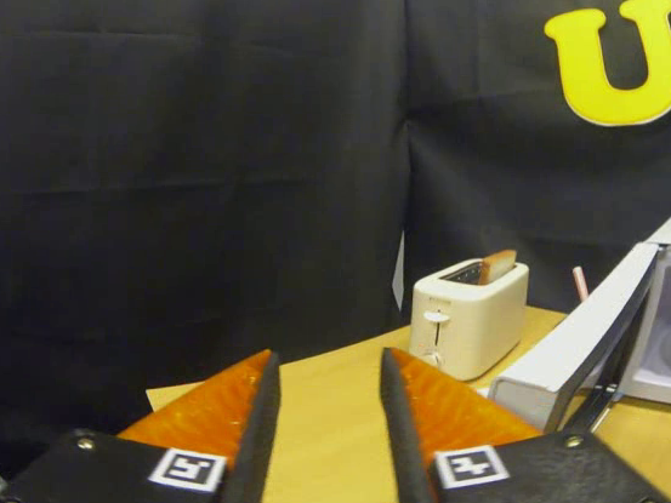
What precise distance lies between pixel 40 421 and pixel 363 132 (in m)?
1.169

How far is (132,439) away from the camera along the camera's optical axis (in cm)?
8.2

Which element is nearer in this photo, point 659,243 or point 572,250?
point 659,243

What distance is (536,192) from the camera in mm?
772

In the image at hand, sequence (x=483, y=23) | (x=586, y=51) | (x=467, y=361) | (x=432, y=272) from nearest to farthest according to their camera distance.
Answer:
(x=467, y=361) < (x=586, y=51) < (x=483, y=23) < (x=432, y=272)

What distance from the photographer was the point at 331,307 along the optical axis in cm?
100.0

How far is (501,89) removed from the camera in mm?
786

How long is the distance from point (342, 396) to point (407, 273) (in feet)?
2.150

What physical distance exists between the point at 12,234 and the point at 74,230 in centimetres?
14.0

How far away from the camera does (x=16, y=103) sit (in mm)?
533

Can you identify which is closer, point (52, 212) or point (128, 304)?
point (52, 212)

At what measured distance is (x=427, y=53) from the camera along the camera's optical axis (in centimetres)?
94.0

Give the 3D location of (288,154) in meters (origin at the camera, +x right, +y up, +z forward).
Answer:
(-0.107, 0.249, 0.866)

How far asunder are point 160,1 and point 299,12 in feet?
1.135

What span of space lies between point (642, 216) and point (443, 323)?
469 millimetres

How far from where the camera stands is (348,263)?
100.6cm

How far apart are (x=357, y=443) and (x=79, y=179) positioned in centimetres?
69.7

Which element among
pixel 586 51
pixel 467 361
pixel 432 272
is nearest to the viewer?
pixel 467 361

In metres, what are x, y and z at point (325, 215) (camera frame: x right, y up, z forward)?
(-0.023, 0.099, 0.946)

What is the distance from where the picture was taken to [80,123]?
2.030 ft

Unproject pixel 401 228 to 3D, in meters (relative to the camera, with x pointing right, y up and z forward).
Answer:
(0.179, 0.070, 1.077)

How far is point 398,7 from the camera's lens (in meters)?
0.948

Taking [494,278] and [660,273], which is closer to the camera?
[660,273]
